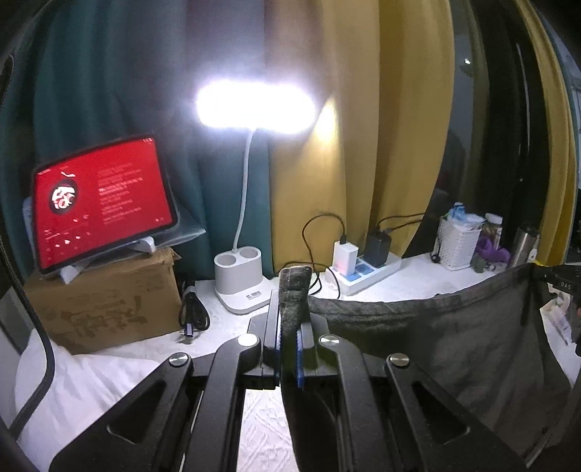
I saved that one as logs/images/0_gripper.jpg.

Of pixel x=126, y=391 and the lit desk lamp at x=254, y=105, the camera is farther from the lit desk lamp at x=254, y=105.
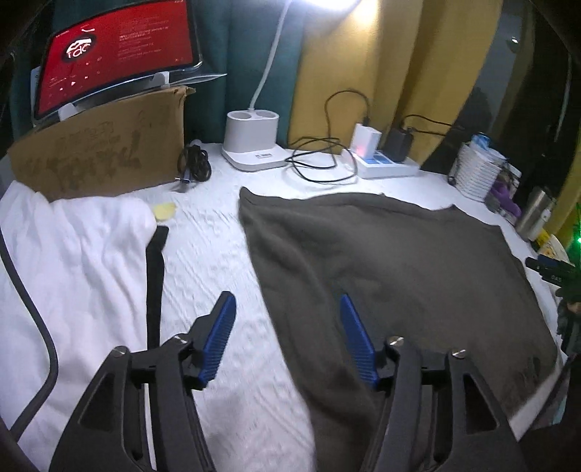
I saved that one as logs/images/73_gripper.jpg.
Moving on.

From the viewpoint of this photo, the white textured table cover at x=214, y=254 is 20.7 centimetres away.
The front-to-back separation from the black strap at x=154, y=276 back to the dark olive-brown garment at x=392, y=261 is 6.2 centimetres.
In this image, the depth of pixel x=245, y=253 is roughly 21.4 centimetres.
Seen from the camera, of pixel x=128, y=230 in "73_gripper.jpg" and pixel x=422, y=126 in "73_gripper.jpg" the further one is pixel x=422, y=126 in "73_gripper.jpg".
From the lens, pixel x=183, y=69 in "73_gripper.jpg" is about 19.7 centimetres away.
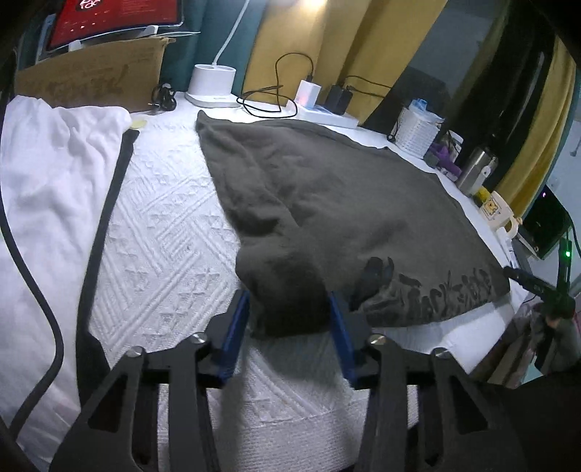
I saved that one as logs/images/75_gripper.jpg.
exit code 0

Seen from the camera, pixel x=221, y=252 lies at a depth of 15.4 centimetres.
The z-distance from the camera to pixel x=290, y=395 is 10.4 centimetres.
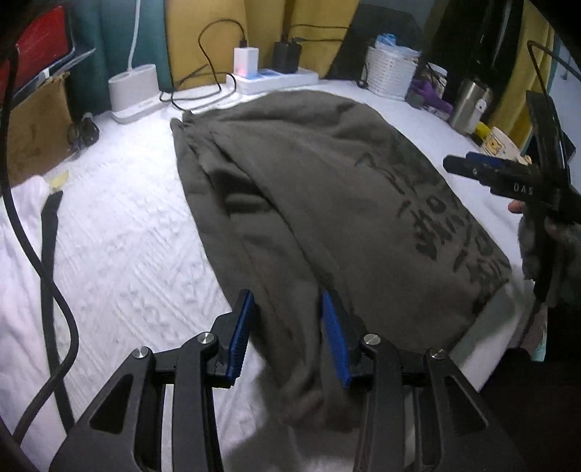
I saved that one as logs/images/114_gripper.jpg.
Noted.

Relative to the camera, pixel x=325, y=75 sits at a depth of 42.3 centimetres.
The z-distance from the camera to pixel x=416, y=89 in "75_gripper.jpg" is 52.1 centimetres.
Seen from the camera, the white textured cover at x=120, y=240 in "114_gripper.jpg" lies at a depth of 14.4 centimetres.
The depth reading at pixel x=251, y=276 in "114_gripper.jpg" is 13.8 centimetres.
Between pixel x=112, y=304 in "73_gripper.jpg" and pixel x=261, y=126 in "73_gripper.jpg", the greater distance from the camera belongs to pixel x=261, y=126 in "73_gripper.jpg".
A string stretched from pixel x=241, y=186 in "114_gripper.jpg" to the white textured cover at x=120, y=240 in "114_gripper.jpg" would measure 11.2 centimetres.
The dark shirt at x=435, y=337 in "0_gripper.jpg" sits 14.7 centimetres from the camera.
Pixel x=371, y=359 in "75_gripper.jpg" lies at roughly 6.8 centimetres from the camera.
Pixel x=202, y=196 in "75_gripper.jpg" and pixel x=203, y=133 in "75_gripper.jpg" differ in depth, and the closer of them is pixel x=202, y=196 in "75_gripper.jpg".
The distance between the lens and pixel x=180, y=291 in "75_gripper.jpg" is 12.5 centimetres.
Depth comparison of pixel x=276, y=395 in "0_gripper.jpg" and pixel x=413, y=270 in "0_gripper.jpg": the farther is pixel x=413, y=270 in "0_gripper.jpg".
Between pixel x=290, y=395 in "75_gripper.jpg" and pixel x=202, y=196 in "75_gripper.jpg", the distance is 16.7 centimetres.
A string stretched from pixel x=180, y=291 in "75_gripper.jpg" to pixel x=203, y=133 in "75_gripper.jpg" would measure 21.4 centimetres.
